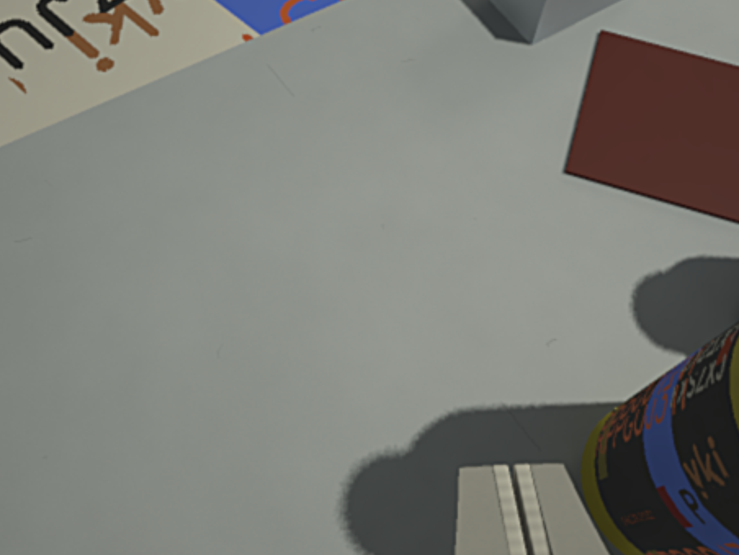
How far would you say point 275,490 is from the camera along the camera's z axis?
0.224m

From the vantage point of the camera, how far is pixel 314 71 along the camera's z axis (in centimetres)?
29.3

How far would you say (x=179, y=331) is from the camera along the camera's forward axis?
0.245 metres

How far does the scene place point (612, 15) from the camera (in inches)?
12.14

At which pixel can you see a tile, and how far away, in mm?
(677, 130), 280 mm

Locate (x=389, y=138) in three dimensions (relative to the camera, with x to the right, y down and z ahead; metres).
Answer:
(0.008, -0.057, 0.279)

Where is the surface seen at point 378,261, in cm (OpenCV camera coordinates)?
(0.3, -0.6, 25.7)

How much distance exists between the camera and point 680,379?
16.3cm

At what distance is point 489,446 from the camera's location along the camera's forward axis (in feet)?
0.756

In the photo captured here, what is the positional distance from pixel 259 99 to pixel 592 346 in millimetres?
165

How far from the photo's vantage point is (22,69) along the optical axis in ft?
0.967

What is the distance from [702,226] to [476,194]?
0.088 meters

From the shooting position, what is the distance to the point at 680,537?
174 mm

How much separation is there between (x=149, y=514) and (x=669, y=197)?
0.219 metres
